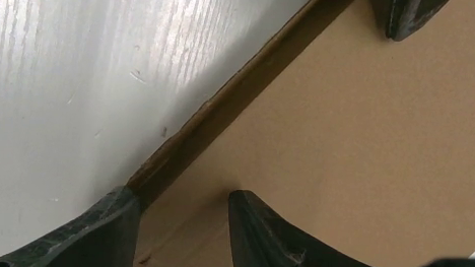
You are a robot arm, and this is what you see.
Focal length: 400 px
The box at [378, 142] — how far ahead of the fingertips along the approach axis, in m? Roughly 0.022 m.
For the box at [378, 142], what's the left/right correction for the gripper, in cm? 7.8 cm right, more or less.
